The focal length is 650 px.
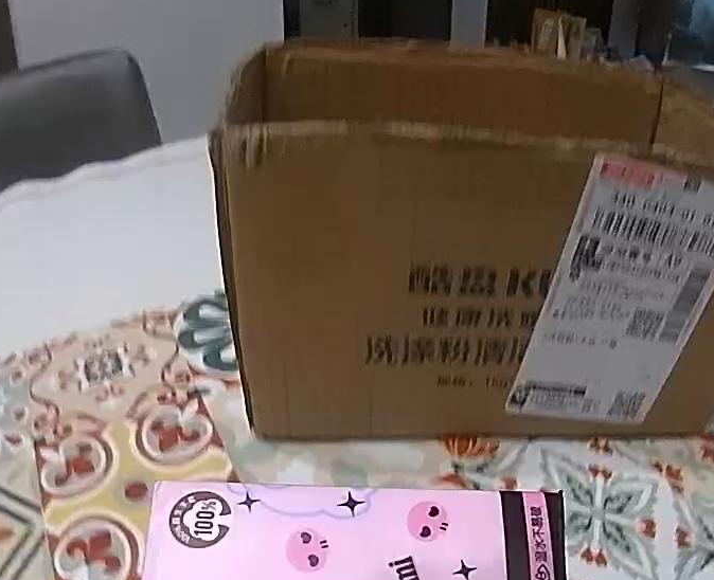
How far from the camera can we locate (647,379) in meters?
0.278

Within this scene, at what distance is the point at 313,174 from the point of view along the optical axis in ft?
0.723

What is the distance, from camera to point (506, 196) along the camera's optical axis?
227 mm

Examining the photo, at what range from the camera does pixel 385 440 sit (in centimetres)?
30.0

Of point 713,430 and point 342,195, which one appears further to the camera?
point 713,430

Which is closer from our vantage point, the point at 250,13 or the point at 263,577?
the point at 263,577

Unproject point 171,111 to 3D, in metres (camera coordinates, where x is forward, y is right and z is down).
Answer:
(1.425, -0.416, -0.425)

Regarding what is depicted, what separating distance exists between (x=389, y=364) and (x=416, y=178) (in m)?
0.084

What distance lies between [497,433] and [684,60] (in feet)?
10.582

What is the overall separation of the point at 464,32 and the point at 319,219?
2.733 metres

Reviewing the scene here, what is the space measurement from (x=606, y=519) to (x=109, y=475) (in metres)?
0.229

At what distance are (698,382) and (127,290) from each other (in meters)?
0.344

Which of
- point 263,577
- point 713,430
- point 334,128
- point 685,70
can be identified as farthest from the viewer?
point 685,70

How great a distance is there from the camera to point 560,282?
0.812 feet

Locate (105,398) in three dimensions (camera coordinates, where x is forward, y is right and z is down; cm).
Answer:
(32.5, -13.4, 5.3)

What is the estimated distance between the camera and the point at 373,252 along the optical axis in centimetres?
23.9

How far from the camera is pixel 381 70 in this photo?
34.1cm

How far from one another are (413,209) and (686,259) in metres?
0.113

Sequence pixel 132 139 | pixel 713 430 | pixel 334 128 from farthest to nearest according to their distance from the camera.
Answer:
1. pixel 132 139
2. pixel 713 430
3. pixel 334 128

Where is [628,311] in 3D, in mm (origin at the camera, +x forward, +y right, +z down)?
(256, 112, 5)

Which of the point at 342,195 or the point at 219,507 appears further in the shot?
the point at 342,195

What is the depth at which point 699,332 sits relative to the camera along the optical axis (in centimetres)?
26.3

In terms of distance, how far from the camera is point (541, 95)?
34.7 cm
